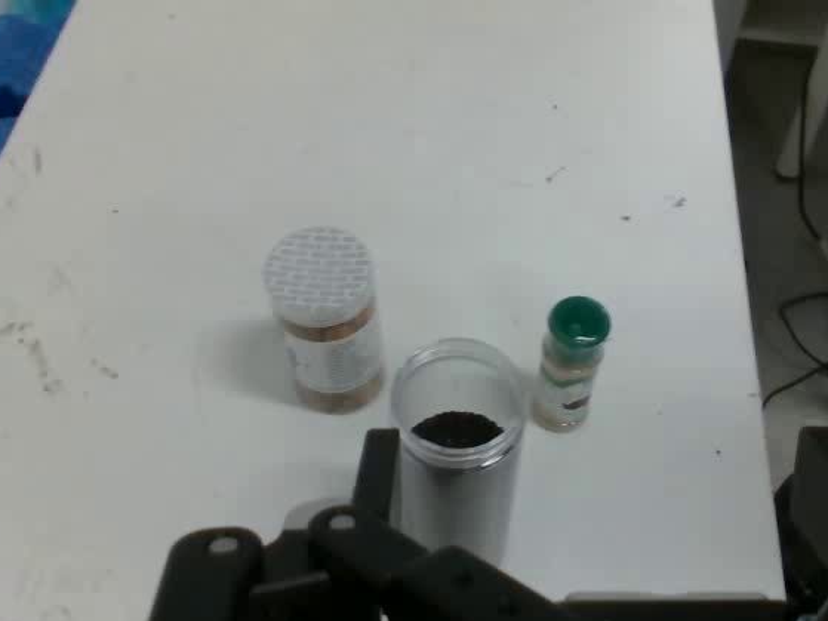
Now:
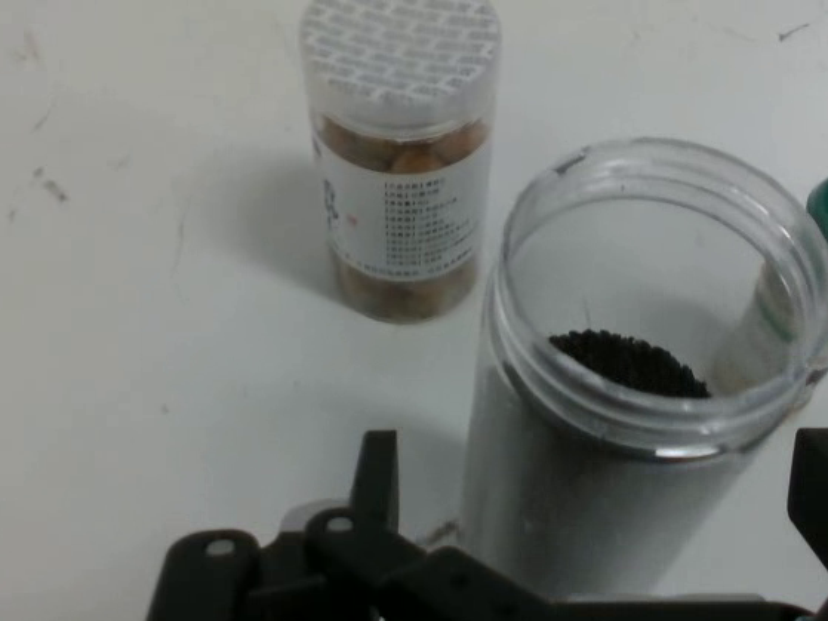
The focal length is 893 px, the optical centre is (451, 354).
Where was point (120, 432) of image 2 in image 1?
[191, 513]
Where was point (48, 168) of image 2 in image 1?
[100, 357]
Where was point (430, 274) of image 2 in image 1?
[357, 385]
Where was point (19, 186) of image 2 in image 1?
[84, 373]
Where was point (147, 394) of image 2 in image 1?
[201, 488]
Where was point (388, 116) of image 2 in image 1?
[321, 316]
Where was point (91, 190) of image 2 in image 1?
[131, 367]
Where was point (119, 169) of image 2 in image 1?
[145, 349]
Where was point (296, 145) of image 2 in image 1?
[255, 311]
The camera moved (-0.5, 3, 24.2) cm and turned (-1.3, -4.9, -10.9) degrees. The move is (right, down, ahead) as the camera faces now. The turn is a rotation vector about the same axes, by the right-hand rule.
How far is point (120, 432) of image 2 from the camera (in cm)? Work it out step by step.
In image 1: (191, 513)
Lens distortion: small
Without the rotation = (191, 513) rotated by (1.3, 4.9, 10.9) degrees = (250, 446)
Parallax in x = 250 - 120 = 130 px
Pixels from centre = 250 - 451 = -201 px
Depth = (focal length × move right - pixels from centre × move ahead) / parallax = (893 × (-0.5) - (-201) × 24.2) / 130 = (-446.5 - (-4864.2)) / 130 = 4417.7 / 130 = 34.0 cm
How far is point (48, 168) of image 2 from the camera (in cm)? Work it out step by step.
In image 1: (100, 357)
Lens distortion: small
Without the rotation = (100, 357) rotated by (1.3, 4.9, 10.9) degrees = (192, 280)
Parallax in x = 192 - 48 = 144 px
Pixels from centre = 192 - 451 = -259 px
Depth = (focal length × move right - pixels from centre × move ahead) / parallax = (893 × (-0.5) - (-259) × 24.2) / 144 = (-446.5 - (-6267.8)) / 144 = 5821.3 / 144 = 40.4 cm
